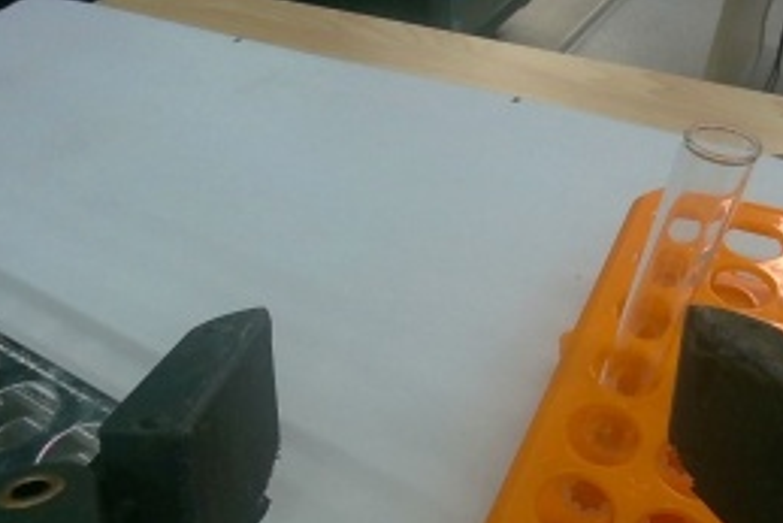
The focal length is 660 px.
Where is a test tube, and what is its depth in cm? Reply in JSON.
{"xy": [721, 149], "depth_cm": 12.9}
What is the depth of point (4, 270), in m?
0.29
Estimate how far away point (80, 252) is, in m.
0.30
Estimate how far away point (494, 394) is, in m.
0.24
